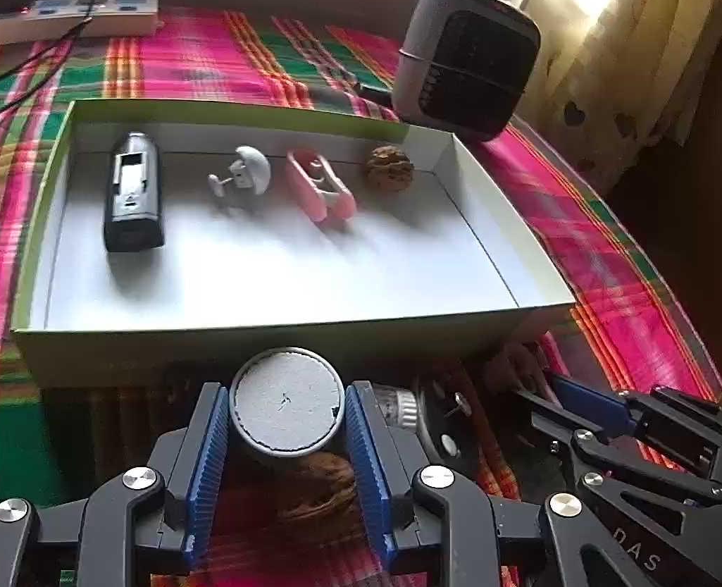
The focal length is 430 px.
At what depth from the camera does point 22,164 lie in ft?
0.57

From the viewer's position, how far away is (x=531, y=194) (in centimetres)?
36.0

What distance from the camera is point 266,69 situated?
1.124 ft

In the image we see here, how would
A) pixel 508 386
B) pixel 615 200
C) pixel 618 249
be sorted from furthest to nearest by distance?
pixel 615 200, pixel 618 249, pixel 508 386

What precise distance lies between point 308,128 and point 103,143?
0.12m

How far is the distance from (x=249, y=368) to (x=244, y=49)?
358 millimetres

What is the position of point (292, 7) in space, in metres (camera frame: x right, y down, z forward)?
(-0.083, -0.415, 0.528)

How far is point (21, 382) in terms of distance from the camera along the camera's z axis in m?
0.12

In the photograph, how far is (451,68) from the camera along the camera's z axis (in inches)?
12.14

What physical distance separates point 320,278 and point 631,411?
0.530 ft

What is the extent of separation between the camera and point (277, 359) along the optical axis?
130mm

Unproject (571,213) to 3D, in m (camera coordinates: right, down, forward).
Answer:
(0.202, -0.072, 0.374)

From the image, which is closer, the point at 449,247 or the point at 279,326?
the point at 279,326

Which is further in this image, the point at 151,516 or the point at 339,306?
the point at 339,306

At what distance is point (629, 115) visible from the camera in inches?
29.14

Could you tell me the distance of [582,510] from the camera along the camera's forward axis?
0.231ft

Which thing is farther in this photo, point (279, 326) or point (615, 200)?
point (615, 200)

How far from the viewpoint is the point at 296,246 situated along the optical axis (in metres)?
0.21

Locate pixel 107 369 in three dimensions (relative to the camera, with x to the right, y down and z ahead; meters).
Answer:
(-0.080, 0.025, 0.120)

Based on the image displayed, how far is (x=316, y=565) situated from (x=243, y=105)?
219 millimetres

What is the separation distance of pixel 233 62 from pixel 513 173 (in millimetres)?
272

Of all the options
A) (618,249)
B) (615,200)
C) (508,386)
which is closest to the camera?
(508,386)

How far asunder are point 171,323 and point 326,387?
7.1 cm
